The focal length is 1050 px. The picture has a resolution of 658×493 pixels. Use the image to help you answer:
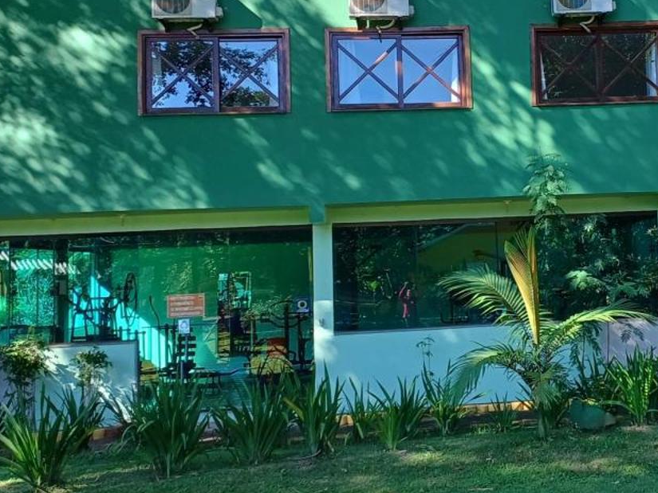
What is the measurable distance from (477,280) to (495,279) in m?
0.32

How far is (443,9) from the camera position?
13.7 m

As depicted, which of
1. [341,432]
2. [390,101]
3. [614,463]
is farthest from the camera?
[390,101]

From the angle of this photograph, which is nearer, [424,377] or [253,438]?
[253,438]

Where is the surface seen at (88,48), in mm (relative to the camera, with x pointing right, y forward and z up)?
(-2999, 13787, 2535)

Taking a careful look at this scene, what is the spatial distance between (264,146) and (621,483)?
699 cm

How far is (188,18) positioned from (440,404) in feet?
19.2

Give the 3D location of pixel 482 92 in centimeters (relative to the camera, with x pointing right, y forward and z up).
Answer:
(203, 1368, 203)

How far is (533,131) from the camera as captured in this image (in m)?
13.6

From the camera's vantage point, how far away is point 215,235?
14.6 meters

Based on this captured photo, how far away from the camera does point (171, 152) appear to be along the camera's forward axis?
1378 cm

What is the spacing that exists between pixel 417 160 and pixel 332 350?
9.04 ft

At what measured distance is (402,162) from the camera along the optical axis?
1371cm

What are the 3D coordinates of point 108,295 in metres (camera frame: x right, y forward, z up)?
(-2.86, 14.55, -0.62)

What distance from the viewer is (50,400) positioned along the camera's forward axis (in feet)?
45.3

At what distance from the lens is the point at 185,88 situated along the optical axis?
45.5 feet

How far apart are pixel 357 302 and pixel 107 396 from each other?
3.39 m

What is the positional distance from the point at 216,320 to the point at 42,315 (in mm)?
2202

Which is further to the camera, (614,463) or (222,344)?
(222,344)

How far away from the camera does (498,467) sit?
9300 millimetres

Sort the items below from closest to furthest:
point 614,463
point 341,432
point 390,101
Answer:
point 614,463 < point 341,432 < point 390,101

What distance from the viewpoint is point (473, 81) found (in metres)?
13.7

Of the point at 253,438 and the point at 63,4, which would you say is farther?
the point at 63,4
